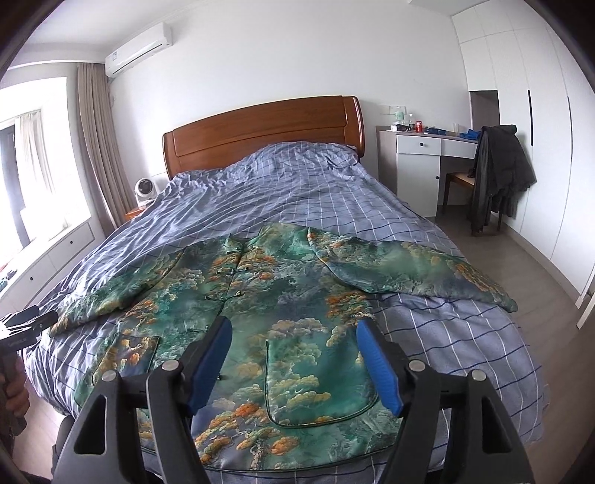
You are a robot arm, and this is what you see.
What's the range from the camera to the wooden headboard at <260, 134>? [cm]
170.8 cm from the camera.

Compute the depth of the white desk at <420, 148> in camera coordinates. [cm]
Approximately 139.7 cm.

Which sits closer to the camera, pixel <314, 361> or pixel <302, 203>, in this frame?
Going with pixel <314, 361>.

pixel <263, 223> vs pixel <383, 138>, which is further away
Pixel <383, 138>, it's more distant.

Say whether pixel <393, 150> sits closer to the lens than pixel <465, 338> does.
no

